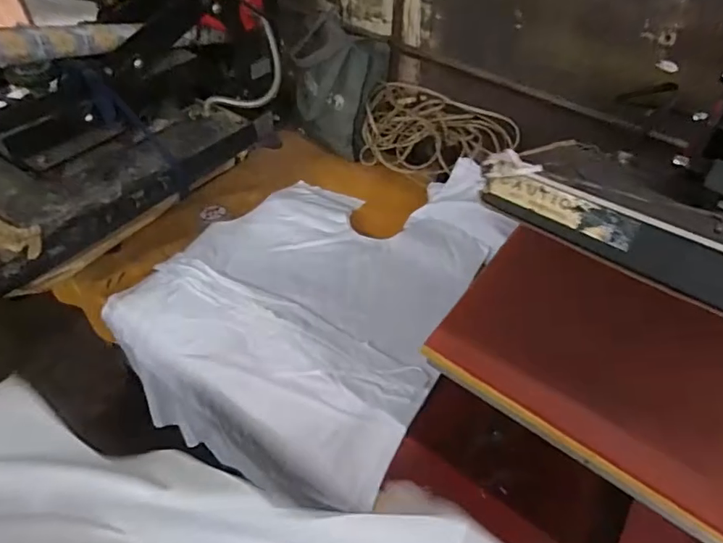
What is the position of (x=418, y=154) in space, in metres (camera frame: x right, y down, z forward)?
(0.140, -0.283, 1.160)

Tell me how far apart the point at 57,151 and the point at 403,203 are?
67.0cm

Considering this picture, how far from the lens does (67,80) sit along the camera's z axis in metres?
0.825

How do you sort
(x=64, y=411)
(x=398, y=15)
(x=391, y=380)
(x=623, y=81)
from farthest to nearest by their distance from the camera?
(x=64, y=411), (x=398, y=15), (x=623, y=81), (x=391, y=380)

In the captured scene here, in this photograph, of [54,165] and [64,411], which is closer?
[54,165]

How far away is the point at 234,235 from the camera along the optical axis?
959mm

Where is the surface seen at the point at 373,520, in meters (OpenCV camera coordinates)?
(0.011, 0.217, 0.426)

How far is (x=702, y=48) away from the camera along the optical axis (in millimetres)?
773

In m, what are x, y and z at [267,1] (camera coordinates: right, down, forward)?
(-0.202, -0.584, 1.045)

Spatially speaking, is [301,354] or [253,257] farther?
[253,257]

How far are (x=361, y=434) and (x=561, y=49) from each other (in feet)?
2.683

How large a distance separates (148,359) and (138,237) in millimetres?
255

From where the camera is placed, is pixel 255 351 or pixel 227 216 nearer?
pixel 255 351

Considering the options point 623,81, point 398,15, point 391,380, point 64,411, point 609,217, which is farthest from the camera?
point 64,411

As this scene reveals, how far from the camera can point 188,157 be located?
88.8 cm

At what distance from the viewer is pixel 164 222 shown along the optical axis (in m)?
0.971

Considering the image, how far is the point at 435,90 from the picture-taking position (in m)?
1.148

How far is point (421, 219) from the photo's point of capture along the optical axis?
1.022m

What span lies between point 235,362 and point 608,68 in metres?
0.866

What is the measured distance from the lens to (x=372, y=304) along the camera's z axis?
2.850ft

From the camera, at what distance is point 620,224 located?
1.191ft

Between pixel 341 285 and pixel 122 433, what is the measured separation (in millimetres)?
658

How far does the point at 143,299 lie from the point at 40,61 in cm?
40.1
